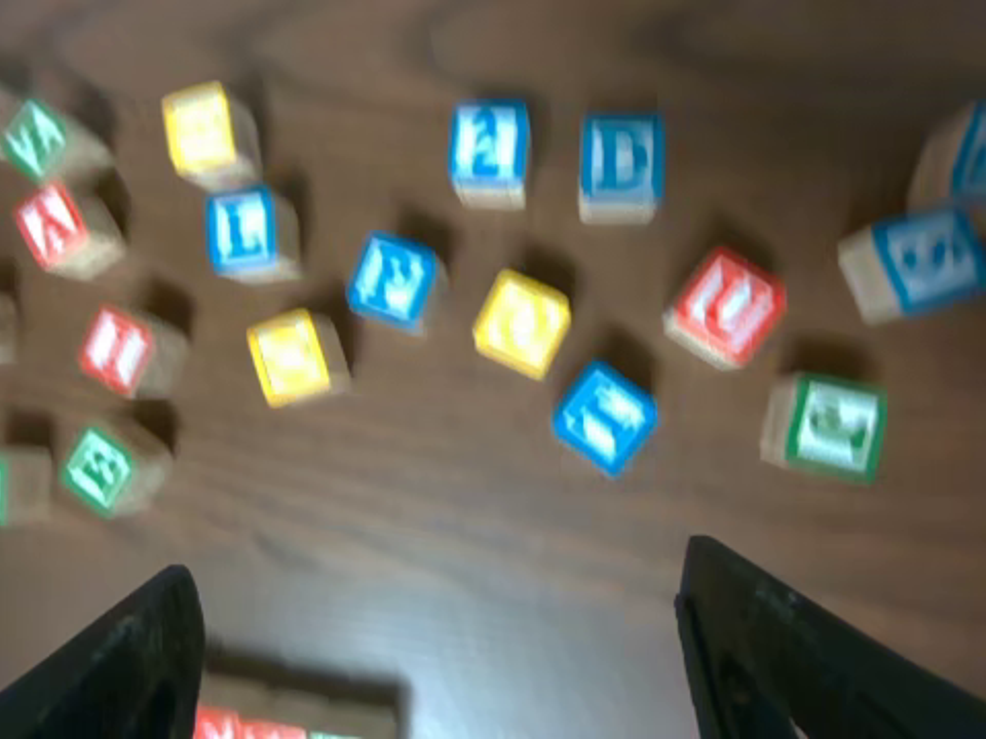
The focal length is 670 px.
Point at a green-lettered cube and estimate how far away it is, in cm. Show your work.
Location: (822, 438)
Endpoints: (815, 470), (834, 379)
Size in the image = √((834 - 815)² + (470 - 379)²) = 93 px
Physical size ≈ 3.3 cm
Depth = focal length × physical size / size in the image = 670 × 3.3 / 93 = 23.8 cm
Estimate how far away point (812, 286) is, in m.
0.27
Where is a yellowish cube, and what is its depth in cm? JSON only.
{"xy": [296, 352], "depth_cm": 27.9}
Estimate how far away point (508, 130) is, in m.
0.26
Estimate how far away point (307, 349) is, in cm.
27.8
